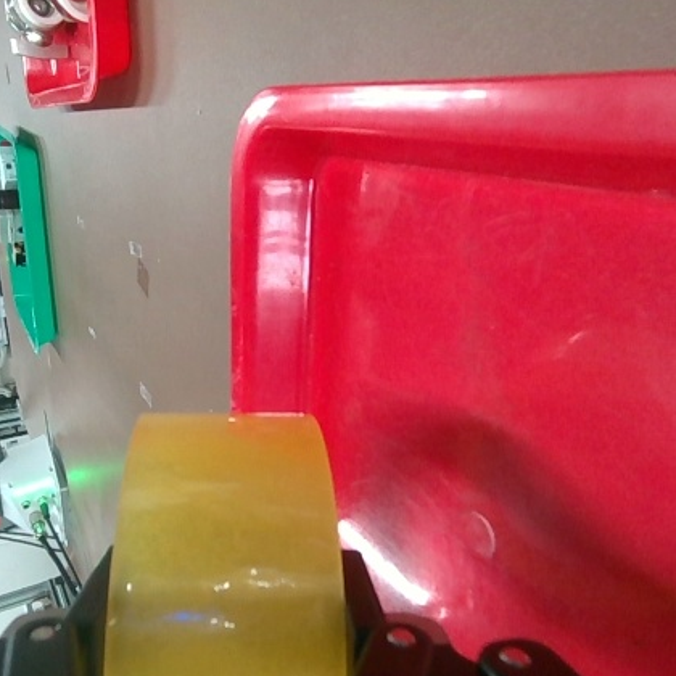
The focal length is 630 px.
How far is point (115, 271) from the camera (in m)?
0.59
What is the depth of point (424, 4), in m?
0.19
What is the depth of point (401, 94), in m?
0.17
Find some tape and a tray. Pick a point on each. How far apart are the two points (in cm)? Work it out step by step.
Tape: pixel (221, 578), depth ≈ 12.9 cm
Tray: pixel (535, 370), depth ≈ 17.6 cm
Difference in the image plane ≈ 9.4 cm
Depth difference = 17.6 - 12.9 = 4.7 cm
Total distance = √(difference in the image plane² + depth difference²) = √(9.4² + 4.7²) = 10.5 cm
